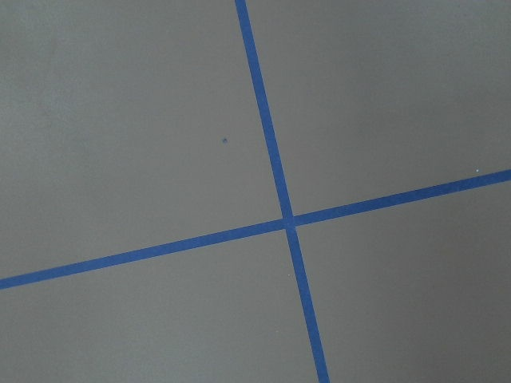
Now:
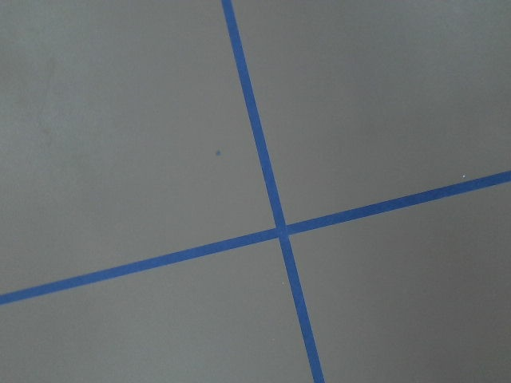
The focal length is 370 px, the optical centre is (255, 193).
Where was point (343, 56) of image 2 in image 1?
[357, 42]
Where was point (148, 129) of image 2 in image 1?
[153, 114]
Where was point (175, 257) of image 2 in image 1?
[178, 246]
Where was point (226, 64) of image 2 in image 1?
[235, 47]
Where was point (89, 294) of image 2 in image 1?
[90, 282]
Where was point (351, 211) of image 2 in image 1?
[360, 204]
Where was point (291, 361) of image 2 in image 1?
[295, 354]
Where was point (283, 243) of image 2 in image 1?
[290, 235]
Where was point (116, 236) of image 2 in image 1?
[118, 223]
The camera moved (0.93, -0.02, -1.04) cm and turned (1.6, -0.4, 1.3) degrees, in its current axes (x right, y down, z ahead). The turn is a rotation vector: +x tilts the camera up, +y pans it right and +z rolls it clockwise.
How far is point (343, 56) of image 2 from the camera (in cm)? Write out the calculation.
In image 1: (357, 42)
Lens distortion: small
Without the rotation = (357, 42) rotated by (-1.6, 0.4, -1.3) degrees = (355, 51)
Parallax in x = 355 − 343 = 12 px
Pixels from centre = 355 − 255 = 100 px
Depth = (focal length × move right − pixels from centre × move ahead) / parallax = (370 × 0.93 − 100 × (-1.04)) / 12 = (344.1 − (-104)) / 12 = 448.1 / 12 = 37.3 cm
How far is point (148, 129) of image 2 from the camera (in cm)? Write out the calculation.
In image 1: (153, 114)
Lens distortion: small
Without the rotation = (153, 114) rotated by (-1.6, 0.4, -1.3) degrees = (155, 127)
Parallax in x = 155 − 148 = 7 px, too small to triangulate
Depth ≈ 38.2 cm
